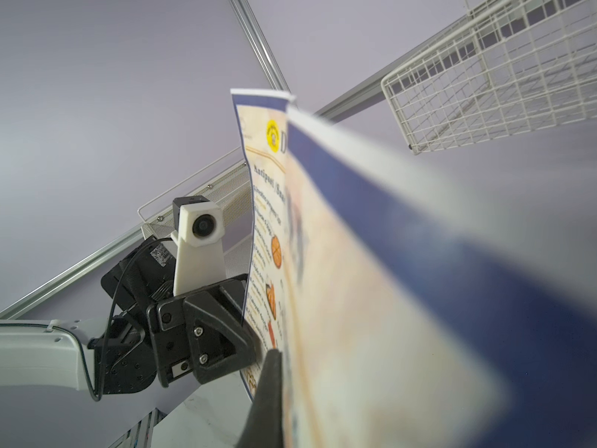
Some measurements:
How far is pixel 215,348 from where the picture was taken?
21.0 cm
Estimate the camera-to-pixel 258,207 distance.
9.1 cm
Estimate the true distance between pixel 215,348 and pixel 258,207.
16.8 cm
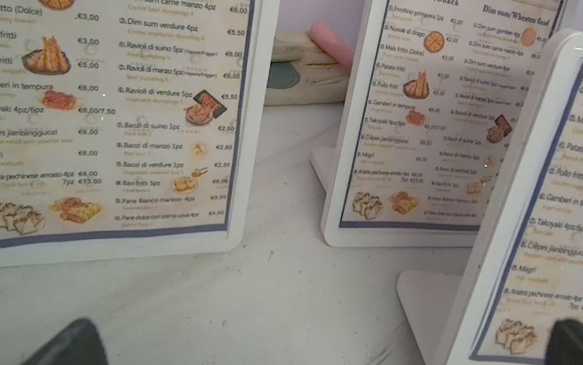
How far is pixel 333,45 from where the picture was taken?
53.2 cm
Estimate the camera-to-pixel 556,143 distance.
19.1 cm
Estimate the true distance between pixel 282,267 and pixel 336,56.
28.3 cm
